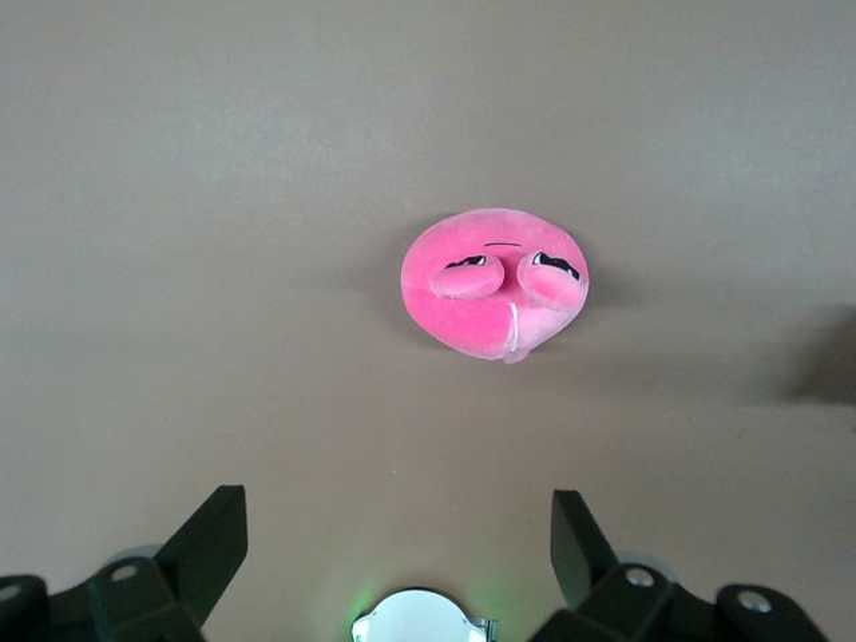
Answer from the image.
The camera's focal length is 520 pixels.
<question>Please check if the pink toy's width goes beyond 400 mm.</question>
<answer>no</answer>
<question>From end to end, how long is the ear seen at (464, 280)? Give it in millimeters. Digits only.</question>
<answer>59</answer>
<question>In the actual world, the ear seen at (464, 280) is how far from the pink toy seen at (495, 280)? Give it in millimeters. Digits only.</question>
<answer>25</answer>
